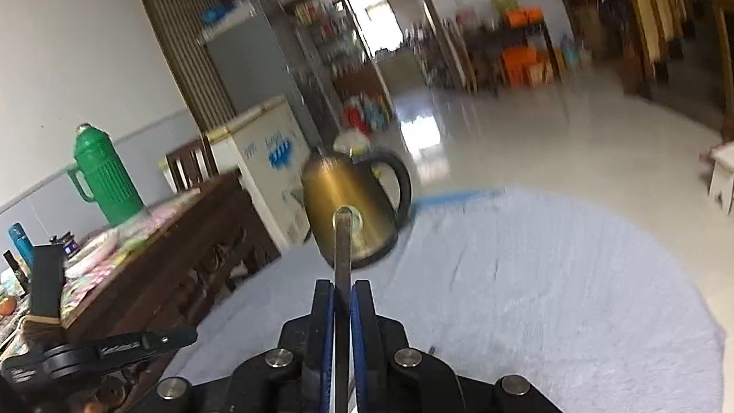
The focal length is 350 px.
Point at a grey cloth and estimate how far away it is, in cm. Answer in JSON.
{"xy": [546, 288], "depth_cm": 39.4}
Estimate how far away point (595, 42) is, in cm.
311.9
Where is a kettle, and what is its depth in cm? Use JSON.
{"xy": [333, 179], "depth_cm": 58.7}
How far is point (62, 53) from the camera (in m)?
1.324
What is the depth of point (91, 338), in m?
0.431
